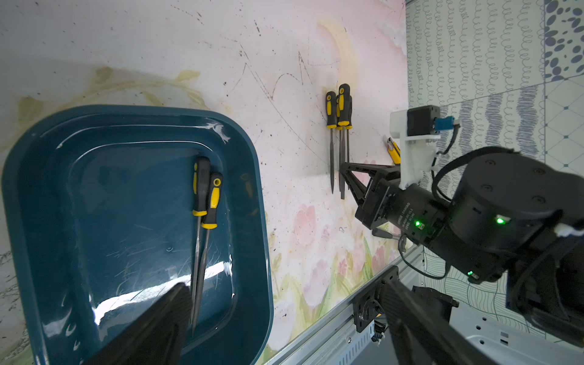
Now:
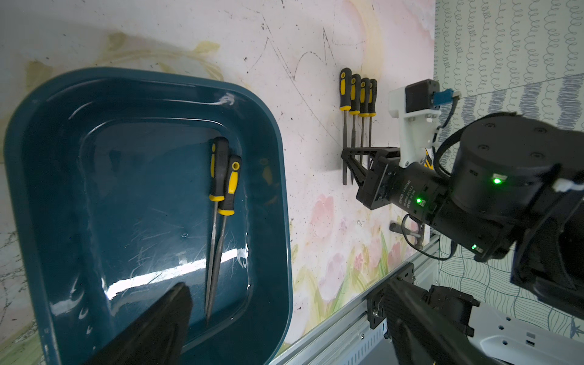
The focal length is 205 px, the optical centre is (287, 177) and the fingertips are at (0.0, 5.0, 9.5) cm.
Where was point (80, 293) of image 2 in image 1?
[68, 310]
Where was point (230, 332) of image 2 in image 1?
[214, 341]
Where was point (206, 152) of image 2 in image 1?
[189, 170]
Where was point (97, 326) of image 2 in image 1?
[85, 341]
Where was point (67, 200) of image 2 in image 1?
[57, 222]
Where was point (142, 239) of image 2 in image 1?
[128, 255]
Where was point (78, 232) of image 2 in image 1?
[66, 251]
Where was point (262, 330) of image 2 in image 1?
[245, 337]
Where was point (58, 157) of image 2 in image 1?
[48, 182]
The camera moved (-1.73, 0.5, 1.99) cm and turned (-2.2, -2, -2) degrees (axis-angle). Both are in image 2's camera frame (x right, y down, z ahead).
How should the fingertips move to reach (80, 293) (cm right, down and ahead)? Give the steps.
Match in image 1: (68, 310)
Lens distortion: small
Without the rotation = (68, 310) rotated by (2.2, 2, 2) degrees = (83, 288)
Shift in y = 288 - 293 = -5 px, too small to triangulate
Depth by eye ~ 14.9 cm
Right of the camera ~ -15.1 cm
Down from the camera ~ 8.0 cm
Offset = (right, down, depth) - fingertips = (-15.1, 8.0, 14.9) - (0.0, 5.0, 9.5) = (-15.1, 3.0, 5.4) cm
Between the fingers? no
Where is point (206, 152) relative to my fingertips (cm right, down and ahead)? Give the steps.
Match in image 1: (189, 170)
Lens distortion: small
Without the rotation = (189, 170) rotated by (2.2, 2, 2) degrees = (198, 159)
Shift in x = 198 - 206 = -8 px, too small to triangulate
Depth by eye ~ 21.5 cm
Right of the camera = (x - centre x) * depth / focal length = (206 - 287) * 21.5 / 205 = -8.5 cm
Down from the camera = (y - centre y) * depth / focal length = (152 - 177) * 21.5 / 205 = -2.6 cm
Offset = (right, down, depth) - fingertips = (-8.5, -2.6, 21.5) - (0.0, 5.0, 9.5) = (-8.5, -7.6, 12.0) cm
Between the fingers? no
